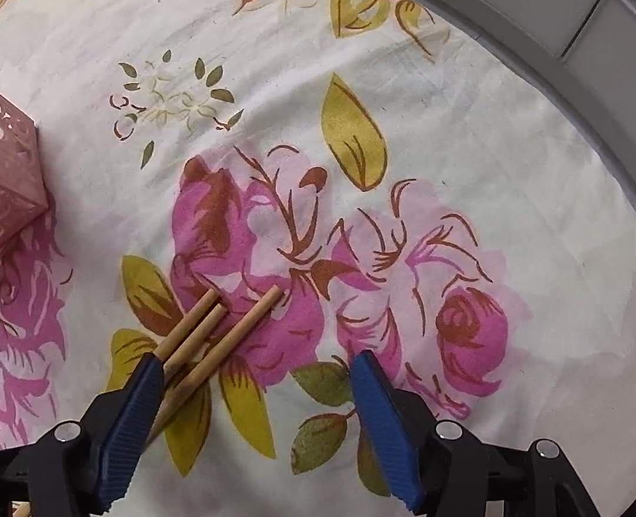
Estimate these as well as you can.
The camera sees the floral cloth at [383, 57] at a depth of 5.9 inches.
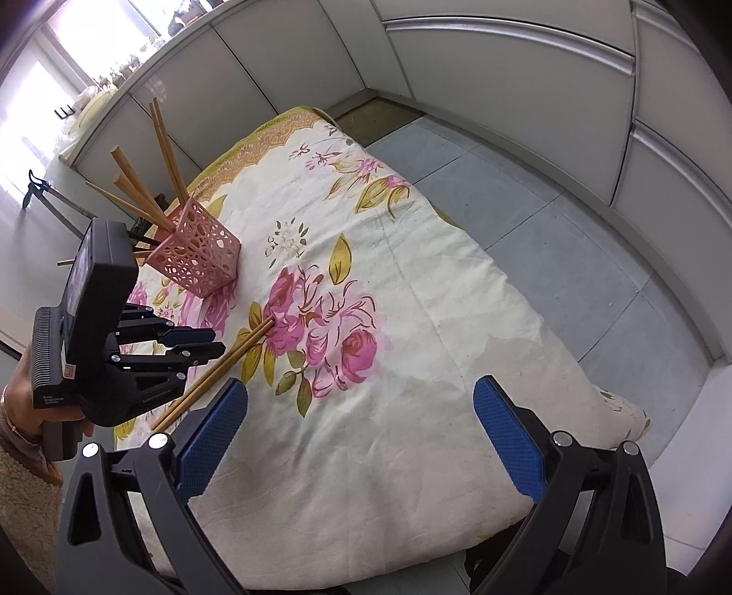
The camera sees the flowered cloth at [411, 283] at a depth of 8.4 inches.
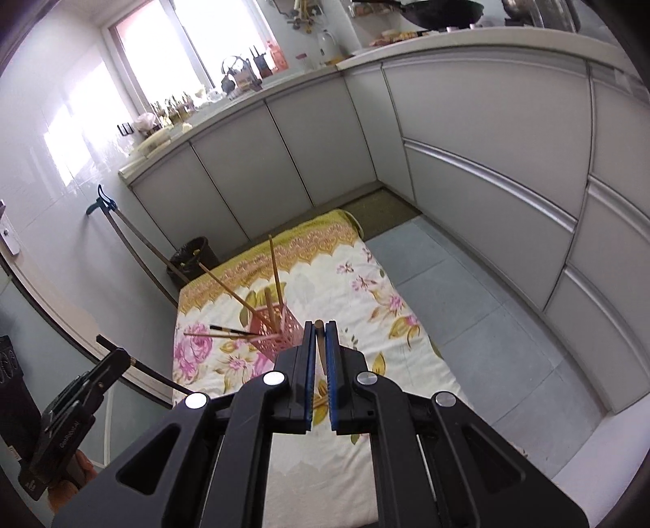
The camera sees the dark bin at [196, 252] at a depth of 40.7 inches.
